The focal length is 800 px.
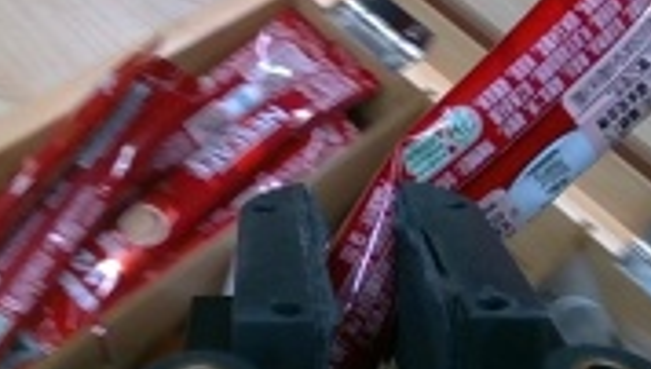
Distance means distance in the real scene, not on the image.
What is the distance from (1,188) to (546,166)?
0.19m

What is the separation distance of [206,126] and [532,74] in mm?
184

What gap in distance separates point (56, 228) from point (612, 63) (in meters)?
0.19

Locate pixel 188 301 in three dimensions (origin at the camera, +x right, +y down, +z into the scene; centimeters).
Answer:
(-4.2, 3.6, 24.1)

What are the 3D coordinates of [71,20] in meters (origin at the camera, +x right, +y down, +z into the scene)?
(-0.122, -0.079, 0.375)

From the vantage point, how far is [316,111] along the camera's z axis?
28.7cm

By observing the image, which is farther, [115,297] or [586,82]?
[115,297]

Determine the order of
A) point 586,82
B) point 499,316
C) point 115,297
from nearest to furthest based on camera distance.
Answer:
point 499,316
point 586,82
point 115,297

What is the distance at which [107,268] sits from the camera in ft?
0.81

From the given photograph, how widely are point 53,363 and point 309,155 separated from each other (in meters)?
0.12

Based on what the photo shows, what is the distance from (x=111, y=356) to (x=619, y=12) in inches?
6.92

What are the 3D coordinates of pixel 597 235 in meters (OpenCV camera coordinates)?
(0.086, 0.016, 0.258)

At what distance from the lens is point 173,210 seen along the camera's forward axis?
0.26m

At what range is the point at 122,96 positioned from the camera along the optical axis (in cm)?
25.3

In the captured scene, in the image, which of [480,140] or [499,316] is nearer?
[499,316]

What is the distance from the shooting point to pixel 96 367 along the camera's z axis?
22.5 cm

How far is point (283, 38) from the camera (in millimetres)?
302

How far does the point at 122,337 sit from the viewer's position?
0.23 metres

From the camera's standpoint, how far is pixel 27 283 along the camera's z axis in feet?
0.79

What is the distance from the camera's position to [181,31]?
282 mm

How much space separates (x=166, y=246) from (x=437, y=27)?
0.406ft

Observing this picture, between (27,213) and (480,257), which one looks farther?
(27,213)

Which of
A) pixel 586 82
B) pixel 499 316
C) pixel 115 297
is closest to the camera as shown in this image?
pixel 499 316
